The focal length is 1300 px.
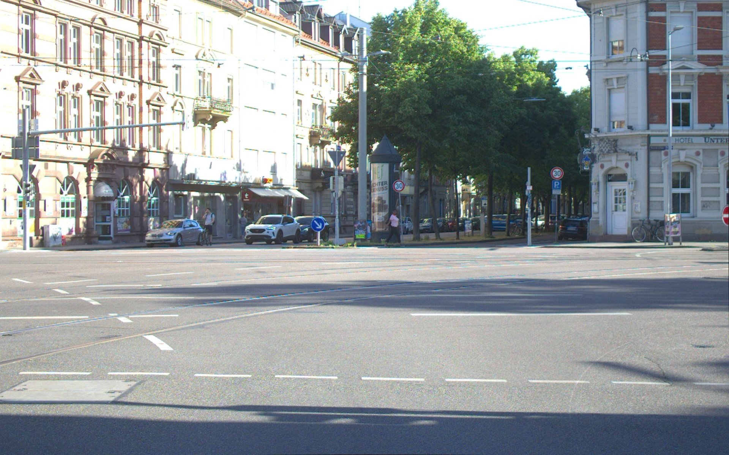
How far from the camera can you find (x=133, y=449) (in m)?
7.80

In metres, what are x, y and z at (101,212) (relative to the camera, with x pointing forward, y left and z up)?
(67.64, 13.56, 0.55)

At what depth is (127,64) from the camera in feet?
233

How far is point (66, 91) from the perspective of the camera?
6423 centimetres

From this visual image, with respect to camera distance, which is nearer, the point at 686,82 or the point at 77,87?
the point at 686,82

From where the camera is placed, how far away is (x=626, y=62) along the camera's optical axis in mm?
58703

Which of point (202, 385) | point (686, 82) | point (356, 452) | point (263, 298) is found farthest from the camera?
point (686, 82)

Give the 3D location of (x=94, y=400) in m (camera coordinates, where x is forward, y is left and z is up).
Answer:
(9.42, 1.94, -1.28)

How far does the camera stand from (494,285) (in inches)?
893

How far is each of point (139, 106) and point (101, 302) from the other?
2168 inches

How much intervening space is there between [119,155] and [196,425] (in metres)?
61.8

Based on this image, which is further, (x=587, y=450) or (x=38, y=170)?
(x=38, y=170)

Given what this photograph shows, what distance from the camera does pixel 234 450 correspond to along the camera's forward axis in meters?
7.86

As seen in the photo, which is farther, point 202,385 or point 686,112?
point 686,112

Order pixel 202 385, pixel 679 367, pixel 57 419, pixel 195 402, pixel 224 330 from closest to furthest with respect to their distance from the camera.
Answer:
1. pixel 57 419
2. pixel 195 402
3. pixel 202 385
4. pixel 679 367
5. pixel 224 330

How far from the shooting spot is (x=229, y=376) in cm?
1084

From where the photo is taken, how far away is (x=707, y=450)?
8.10 meters

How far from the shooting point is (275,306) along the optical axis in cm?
1805

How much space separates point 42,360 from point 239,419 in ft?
12.2

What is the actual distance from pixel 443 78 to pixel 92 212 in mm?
19499

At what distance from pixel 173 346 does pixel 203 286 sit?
30.5 ft

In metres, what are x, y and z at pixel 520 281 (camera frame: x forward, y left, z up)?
(23.74, -2.90, -1.07)

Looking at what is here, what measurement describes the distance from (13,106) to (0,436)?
5369 cm
